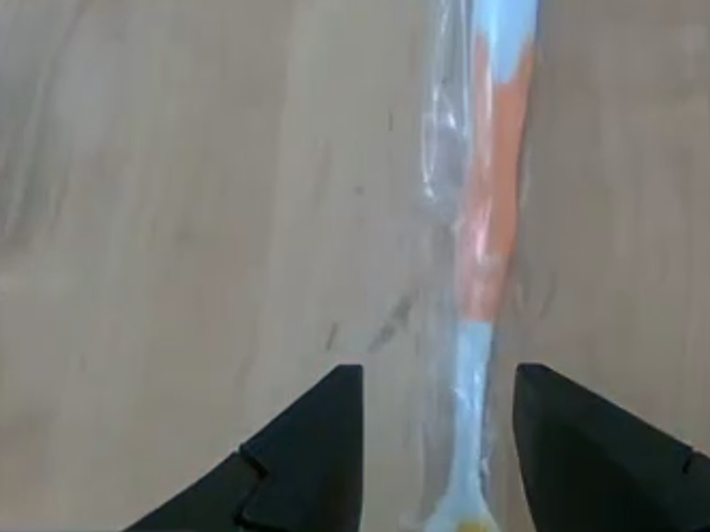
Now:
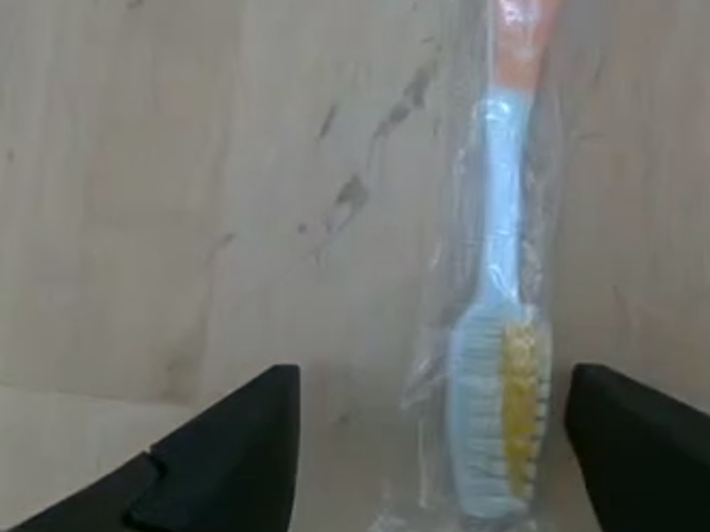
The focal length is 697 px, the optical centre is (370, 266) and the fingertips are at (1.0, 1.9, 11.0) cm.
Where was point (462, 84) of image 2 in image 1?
[437, 312]
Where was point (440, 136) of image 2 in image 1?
[421, 352]
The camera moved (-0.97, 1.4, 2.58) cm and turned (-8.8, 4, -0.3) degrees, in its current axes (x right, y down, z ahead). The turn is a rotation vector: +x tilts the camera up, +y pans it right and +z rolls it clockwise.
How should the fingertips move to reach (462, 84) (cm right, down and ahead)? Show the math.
Same point in image 1: (437, 312)
Lens distortion: small
Corrected for the turn = (437, 312) rotated by (8.8, -4, 0.3) degrees = (388, 205)
Shift in y = 205 − 84 = 121 px
Pixels from centre = 205 − 266 = -61 px
Depth = (focal length × move down − pixels from centre × move ahead) / shift = (697 × 1.4 − (-61) × 2.58) / 121 = (975.8 − (-157.38)) / 121 = 1133.18 / 121 = 9.4 cm
Right of the camera = (x − centre x) × depth / focal length = (462 − 370) × 9.4 / 697 = 1.2 cm
Down from the camera = (y − centre y) × depth / focal length = (84 − 266) × 9.4 / 697 = -2.5 cm
Offset = (right, down, depth) − fingertips = (1.2, -2.5, 9.4) − (1.0, 1.9, 11.0) = (0.2, -4.4, -1.6) cm
Between the fingers? no
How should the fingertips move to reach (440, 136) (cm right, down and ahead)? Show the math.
Same point in image 1: (421, 352)
Lens distortion: small
Corrected for the turn = (421, 352) rotated by (8.8, -4, 0.3) degrees = (372, 245)
Shift in y = 245 − 136 = 109 px
Pixels from centre = 245 − 266 = -21 px
Depth = (focal length × move down − pixels from centre × move ahead) / shift = (697 × 1.4 − (-21) × 2.58) / 109 = (975.8 − (-54.18)) / 109 = 1029.98 / 109 = 9.4 cm
Right of the camera = (x − centre x) × depth / focal length = (440 − 370) × 9.4 / 697 = 0.9 cm
Down from the camera = (y − centre y) × depth / focal length = (136 − 266) × 9.4 / 697 = -1.8 cm
Offset = (right, down, depth) − fingertips = (0.9, -1.8, 9.4) − (1.0, 1.9, 11.0) = (-0.1, -3.7, -1.6) cm
Between the fingers? no
